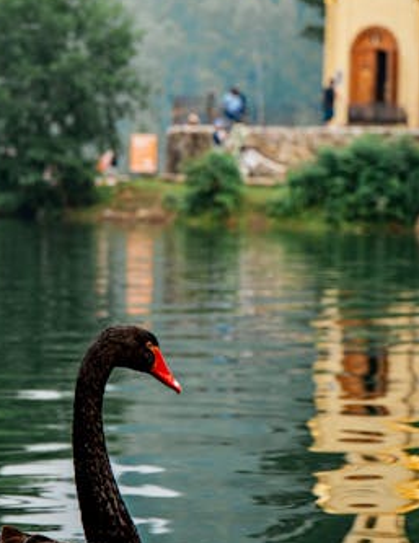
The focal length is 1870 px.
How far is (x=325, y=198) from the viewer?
54802 millimetres

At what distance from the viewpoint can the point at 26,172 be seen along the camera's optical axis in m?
64.0

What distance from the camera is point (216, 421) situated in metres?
13.7

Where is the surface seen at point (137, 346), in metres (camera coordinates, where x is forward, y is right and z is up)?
(7.91, -0.30, -0.32)

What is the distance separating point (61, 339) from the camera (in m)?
19.5

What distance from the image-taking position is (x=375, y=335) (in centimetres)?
2045

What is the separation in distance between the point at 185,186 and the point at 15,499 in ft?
173

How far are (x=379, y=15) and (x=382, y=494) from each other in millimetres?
53959

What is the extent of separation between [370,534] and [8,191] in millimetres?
57081

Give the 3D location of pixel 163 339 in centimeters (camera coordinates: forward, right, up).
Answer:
(1989, -49, -73)

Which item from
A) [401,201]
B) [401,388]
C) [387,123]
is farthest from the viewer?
[387,123]

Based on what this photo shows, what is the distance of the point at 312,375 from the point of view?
54.5 feet

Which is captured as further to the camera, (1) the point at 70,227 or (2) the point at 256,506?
(1) the point at 70,227

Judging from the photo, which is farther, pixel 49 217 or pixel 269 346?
pixel 49 217

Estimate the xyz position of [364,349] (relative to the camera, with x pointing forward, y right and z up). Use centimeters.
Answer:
(1890, 156, -79)

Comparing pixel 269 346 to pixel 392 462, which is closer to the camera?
pixel 392 462

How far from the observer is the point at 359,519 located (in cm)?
998

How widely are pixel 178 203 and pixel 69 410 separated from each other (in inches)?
1785

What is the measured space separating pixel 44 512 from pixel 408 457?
3126 mm

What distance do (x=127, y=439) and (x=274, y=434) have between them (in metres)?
1.05

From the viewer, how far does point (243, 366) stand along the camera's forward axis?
57.2ft

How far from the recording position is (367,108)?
6352cm

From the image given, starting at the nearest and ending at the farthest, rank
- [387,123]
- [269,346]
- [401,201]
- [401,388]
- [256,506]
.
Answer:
[256,506], [401,388], [269,346], [401,201], [387,123]
